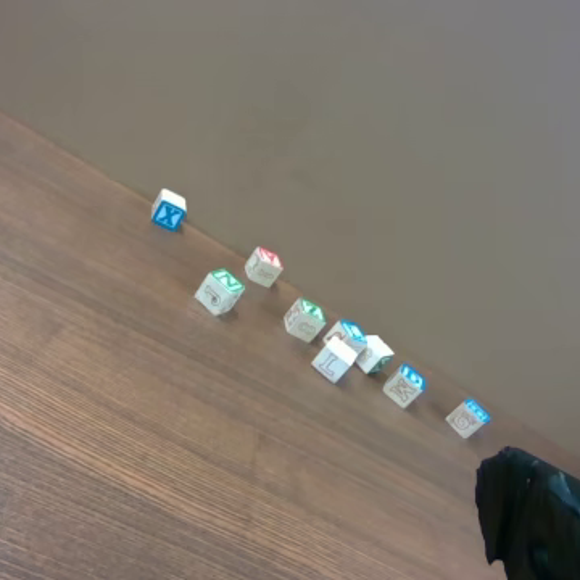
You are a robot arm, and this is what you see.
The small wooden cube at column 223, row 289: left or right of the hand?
left
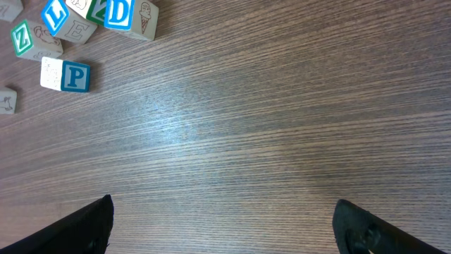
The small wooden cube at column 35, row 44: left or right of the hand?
left
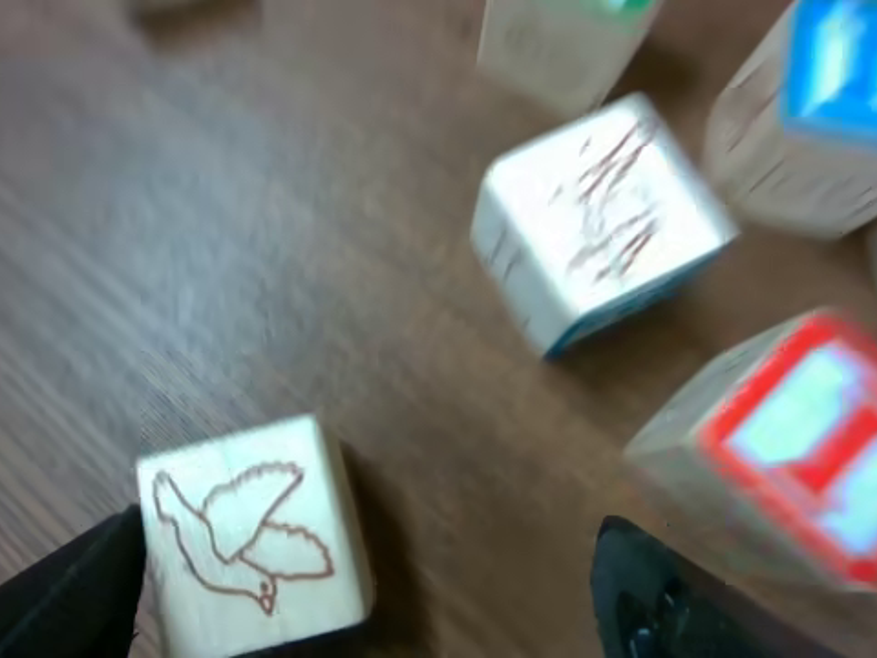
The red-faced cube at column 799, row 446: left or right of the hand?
right
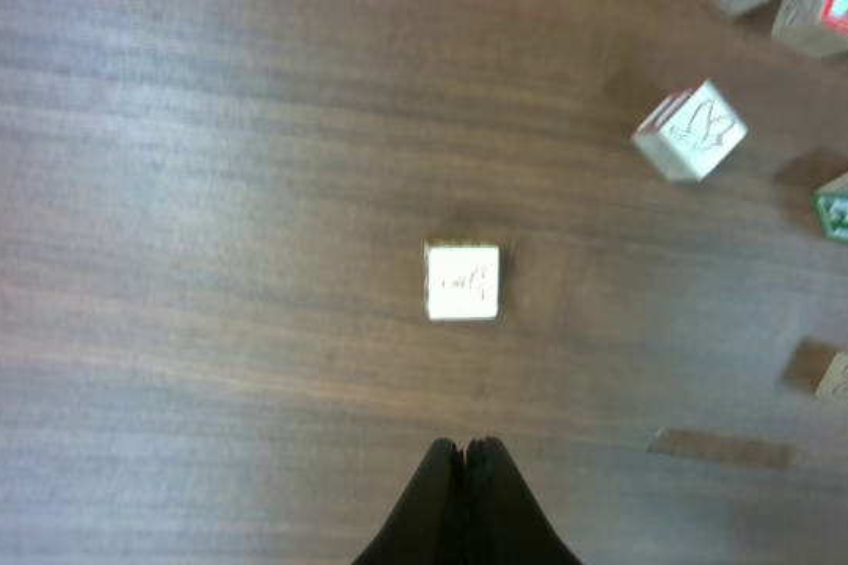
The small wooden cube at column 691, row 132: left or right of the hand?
right
